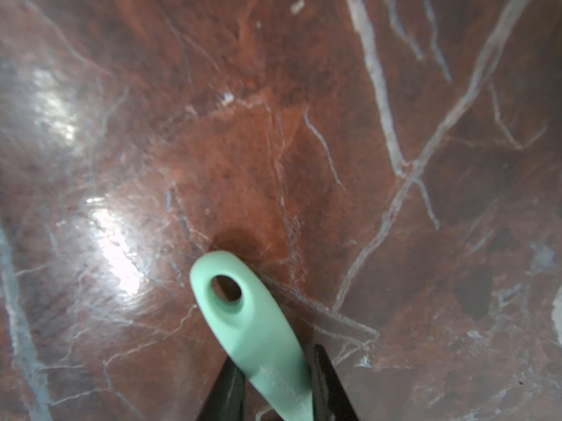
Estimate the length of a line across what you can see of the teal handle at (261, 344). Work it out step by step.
Real size ≈ 2.1 cm
Endpoints: (234, 362), (290, 327)
Size in the image = √((290 - 234)² + (362 - 327)²) = 66 px
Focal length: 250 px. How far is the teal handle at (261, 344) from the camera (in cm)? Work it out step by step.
Depth = focal length · real size / size in the image = 250 · 2.1 / 66 = 8.0 cm
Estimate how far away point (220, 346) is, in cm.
9.4
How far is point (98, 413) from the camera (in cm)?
10.5
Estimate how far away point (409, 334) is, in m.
0.102
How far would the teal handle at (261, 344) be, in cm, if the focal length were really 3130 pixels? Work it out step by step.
Depth = focal length · real size / size in the image = 3130 · 2.1 / 66 = 99.6 cm
